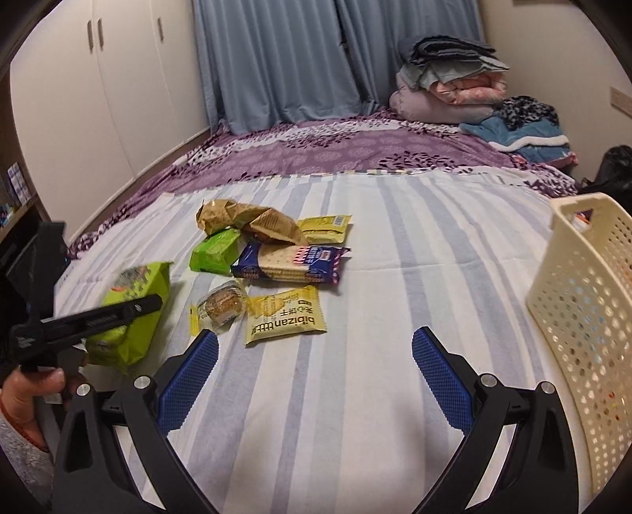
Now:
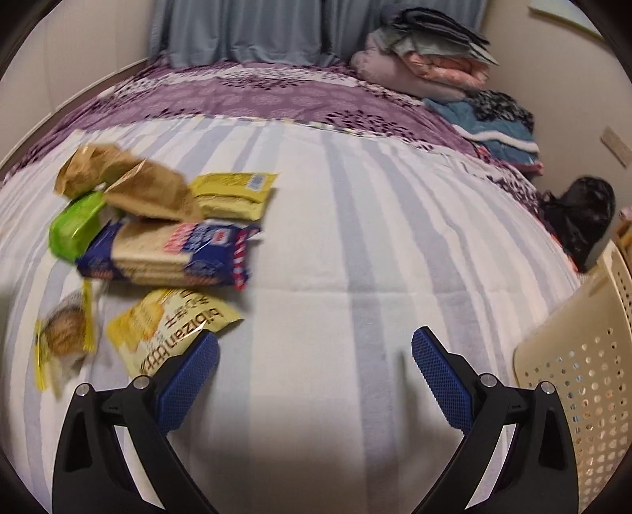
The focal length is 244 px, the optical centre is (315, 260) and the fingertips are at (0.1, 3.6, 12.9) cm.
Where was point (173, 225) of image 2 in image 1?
[293, 248]
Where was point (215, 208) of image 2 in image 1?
[315, 238]
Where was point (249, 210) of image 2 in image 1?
[336, 237]
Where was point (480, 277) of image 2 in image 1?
[494, 251]
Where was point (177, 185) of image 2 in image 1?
[290, 223]
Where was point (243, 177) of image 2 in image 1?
[329, 219]
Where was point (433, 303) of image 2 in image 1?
[457, 270]
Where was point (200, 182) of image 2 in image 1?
[301, 223]
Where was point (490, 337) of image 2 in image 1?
[503, 287]
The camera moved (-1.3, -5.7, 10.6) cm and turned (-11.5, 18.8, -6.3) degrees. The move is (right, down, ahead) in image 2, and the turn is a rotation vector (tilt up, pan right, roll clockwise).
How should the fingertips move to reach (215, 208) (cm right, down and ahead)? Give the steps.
Same point in image 1: (315, 238)
Lens distortion: too large to triangulate
Estimated depth: about 16.5 cm
Right of the camera: about -7.3 cm
Down from the camera: about -3.8 cm
From the fingertips = (right, down, depth) - fingertips = (-7.3, -3.8, 16.5) - (0.1, 3.6, 12.9) = (-7.4, -7.4, 3.6) cm
If I closed now, would that point be between the fingertips? no
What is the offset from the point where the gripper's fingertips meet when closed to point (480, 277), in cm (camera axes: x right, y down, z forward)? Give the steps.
Same point in image 1: (494, 251)
Lens distortion: too large to triangulate
Estimated depth: about 17.3 cm
Right of the camera: about 14.1 cm
Down from the camera: about 1.4 cm
From the fingertips = (right, down, depth) - fingertips = (14.1, 1.4, 17.3) - (0.1, 3.6, 12.9) = (14.0, -2.2, 4.4) cm
If I closed now, would that point be between the fingertips? no
